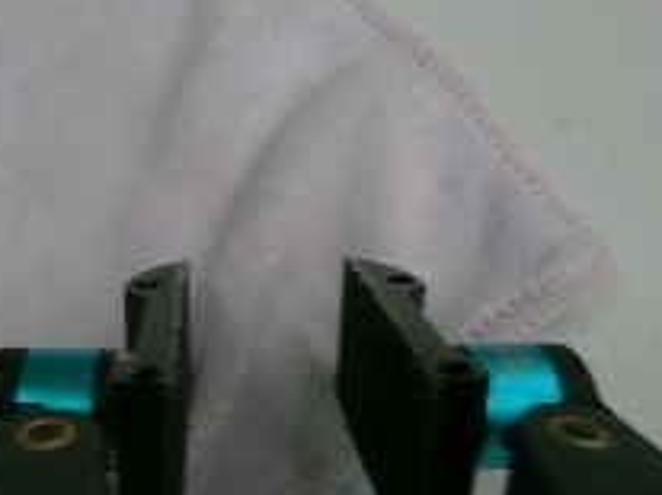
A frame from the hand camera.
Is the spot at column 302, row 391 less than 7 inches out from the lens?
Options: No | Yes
Yes

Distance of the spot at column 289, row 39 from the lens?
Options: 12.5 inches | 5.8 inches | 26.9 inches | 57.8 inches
5.8 inches

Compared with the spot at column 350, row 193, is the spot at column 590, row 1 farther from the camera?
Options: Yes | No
Yes

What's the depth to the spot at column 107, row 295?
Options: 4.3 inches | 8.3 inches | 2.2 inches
4.3 inches

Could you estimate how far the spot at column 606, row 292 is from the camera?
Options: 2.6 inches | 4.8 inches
4.8 inches

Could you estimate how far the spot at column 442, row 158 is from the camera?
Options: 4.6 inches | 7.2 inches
4.6 inches

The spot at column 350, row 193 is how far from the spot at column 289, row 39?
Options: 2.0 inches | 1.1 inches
2.0 inches

